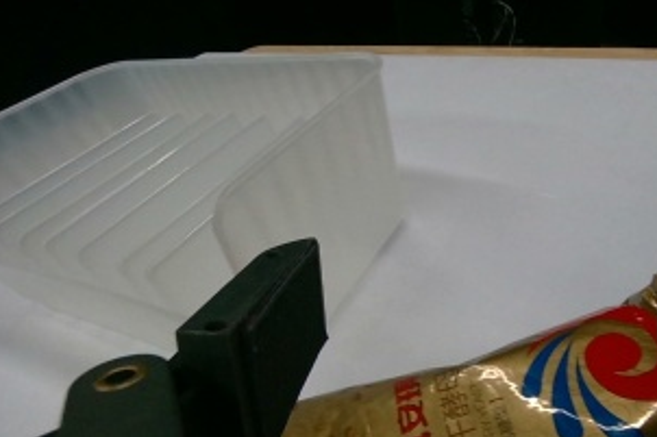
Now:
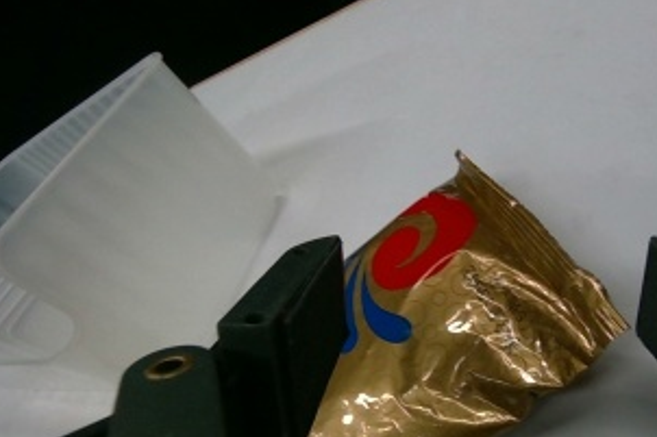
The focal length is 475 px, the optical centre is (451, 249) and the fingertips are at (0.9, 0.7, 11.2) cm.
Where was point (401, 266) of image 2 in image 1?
[624, 375]
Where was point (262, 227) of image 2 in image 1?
[379, 244]
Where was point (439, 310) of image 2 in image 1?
out of view
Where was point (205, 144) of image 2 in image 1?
[378, 149]
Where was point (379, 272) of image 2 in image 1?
[597, 371]
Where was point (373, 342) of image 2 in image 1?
out of view
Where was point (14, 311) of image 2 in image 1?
[169, 253]
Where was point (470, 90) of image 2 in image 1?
[620, 203]
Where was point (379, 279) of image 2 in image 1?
[599, 378]
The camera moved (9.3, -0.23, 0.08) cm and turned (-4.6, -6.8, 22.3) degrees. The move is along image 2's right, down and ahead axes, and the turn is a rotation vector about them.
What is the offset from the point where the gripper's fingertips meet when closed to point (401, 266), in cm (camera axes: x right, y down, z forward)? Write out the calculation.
In image 1: (624, 375)
Lens distortion: small
Corrected for the turn = (624, 375) rotated by (4.6, 6.8, -22.3) degrees = (717, 253)
Shift in x = 717 - 401 = 316 px
Pixels from centre = 717 - 451 = 266 px
Depth = (focal length × move right - pixels from centre × move ahead) / shift = (475 × 9.3 - 266 × 0.08) / 316 = (4417.5 - 21.28) / 316 = 4396.22 / 316 = 13.9 cm
Right of the camera = (x - centre x) × depth / focal length = (401 - 451) × 13.9 / 475 = -1.5 cm
Down from the camera = (y - centre y) × depth / focal length = (266 - 249) × 13.9 / 475 = 0.5 cm
Offset = (right, down, depth) - fingertips = (-1.5, 0.5, 13.9) - (0.9, 0.7, 11.2) = (-2.4, -0.2, 2.7) cm
If I closed now, would that point be between the fingertips? no
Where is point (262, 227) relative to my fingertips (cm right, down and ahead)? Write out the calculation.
In image 1: (379, 244)
Lens distortion: small
Corrected for the turn = (379, 244) rotated by (4.6, 6.8, -22.3) degrees = (431, 224)
Shift in x = 431 - 262 = 169 px
Pixels from centre = 431 - 451 = -20 px
Depth = (focal length × move right - pixels from centre × move ahead) / shift = (475 × 9.3 - (-20) × 0.08) / 169 = (4417.5 - (-1.6)) / 169 = 4419.1 / 169 = 26.1 cm
Right of the camera = (x - centre x) × depth / focal length = (262 - 451) × 26.1 / 475 = -10.4 cm
Down from the camera = (y - centre y) × depth / focal length = (227 - 249) × 26.1 / 475 = -1.2 cm
Offset = (right, down, depth) - fingertips = (-10.4, -1.2, 26.1) - (0.9, 0.7, 11.2) = (-11.3, -1.9, 14.9) cm
If I closed now, would that point be between the fingertips? no
